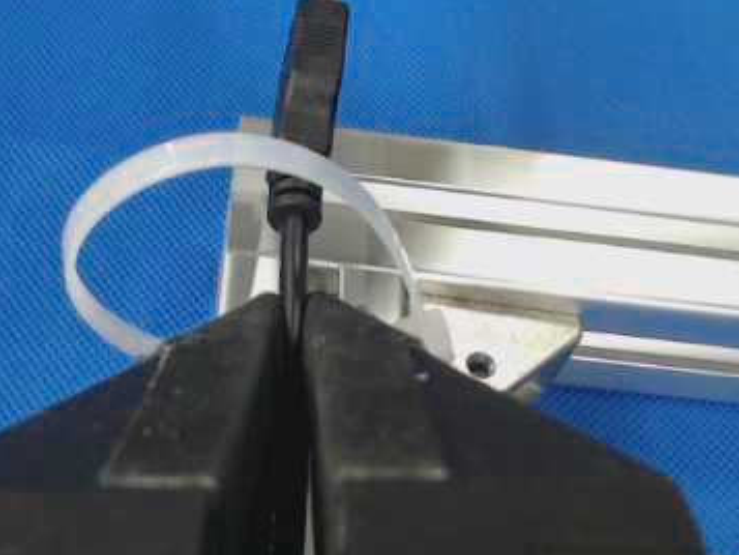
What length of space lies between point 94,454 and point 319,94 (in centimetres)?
7.6

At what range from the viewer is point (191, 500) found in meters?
0.091

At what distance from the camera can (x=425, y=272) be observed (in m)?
0.213

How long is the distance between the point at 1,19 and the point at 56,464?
0.630ft

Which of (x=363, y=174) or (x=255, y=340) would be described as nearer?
(x=255, y=340)

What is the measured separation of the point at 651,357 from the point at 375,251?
0.171 ft

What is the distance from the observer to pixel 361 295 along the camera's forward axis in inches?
8.16

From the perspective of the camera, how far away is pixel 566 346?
0.705ft

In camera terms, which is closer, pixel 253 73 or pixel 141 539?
pixel 141 539

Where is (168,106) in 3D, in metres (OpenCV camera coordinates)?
(-0.039, -0.034, 0.263)

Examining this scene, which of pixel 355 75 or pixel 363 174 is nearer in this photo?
pixel 363 174

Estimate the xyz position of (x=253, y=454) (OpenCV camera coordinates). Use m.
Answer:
(-0.010, 0.016, 0.121)

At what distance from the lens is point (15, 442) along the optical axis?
0.332ft

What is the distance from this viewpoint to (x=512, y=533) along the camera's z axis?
0.086m

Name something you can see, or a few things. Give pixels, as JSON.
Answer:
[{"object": "wire", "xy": [299, 247]}]

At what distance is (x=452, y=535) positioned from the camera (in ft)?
0.282

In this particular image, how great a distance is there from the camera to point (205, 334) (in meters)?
0.137

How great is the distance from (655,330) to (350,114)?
8.0 cm
